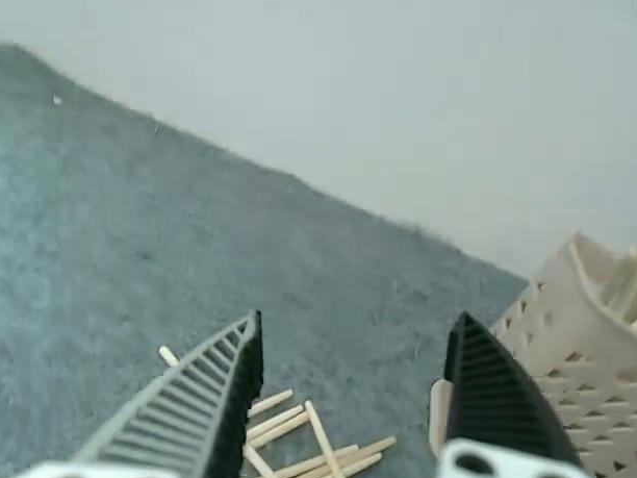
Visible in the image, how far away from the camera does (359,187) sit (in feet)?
1.838

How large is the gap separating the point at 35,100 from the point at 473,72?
15.79 inches

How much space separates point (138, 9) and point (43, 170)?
26.0cm

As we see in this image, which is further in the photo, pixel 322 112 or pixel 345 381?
pixel 322 112

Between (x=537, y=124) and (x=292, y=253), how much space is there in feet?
0.882

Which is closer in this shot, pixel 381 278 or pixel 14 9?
pixel 381 278

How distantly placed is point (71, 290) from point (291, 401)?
0.155 meters

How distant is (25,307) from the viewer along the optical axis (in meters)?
0.278

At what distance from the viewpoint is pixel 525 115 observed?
45.1 centimetres

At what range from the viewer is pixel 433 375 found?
1.107 feet

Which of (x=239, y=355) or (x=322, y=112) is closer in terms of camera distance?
(x=239, y=355)

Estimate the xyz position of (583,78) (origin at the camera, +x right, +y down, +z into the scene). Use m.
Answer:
(0.231, -0.140, 0.416)

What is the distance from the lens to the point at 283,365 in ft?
0.988

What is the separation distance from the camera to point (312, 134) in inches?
21.36

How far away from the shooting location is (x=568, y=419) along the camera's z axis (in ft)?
0.868

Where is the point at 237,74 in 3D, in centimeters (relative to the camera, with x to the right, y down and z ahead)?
(-9.1, -18.5, 53.3)

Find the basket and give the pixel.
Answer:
[574,326]

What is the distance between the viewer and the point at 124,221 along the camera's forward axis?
350 millimetres
